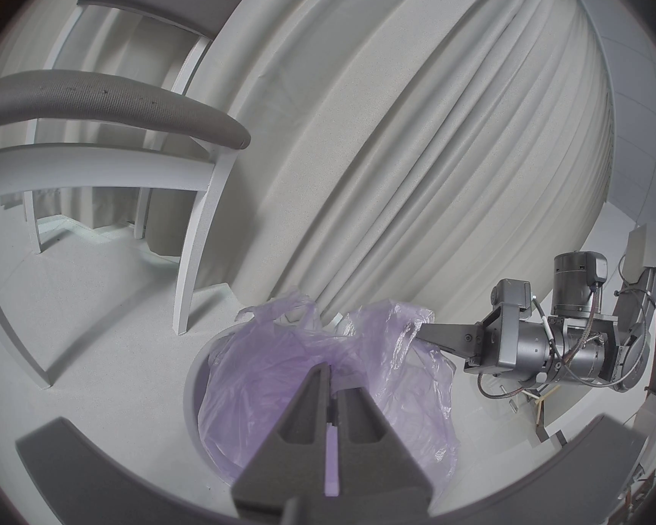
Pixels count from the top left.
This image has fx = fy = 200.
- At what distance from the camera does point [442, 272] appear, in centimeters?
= 71.2
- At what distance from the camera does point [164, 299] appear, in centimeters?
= 41.1
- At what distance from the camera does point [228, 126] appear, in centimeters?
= 17.5
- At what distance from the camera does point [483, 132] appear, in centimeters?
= 44.4
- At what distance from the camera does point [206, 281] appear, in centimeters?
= 52.1
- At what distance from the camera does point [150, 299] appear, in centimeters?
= 38.4
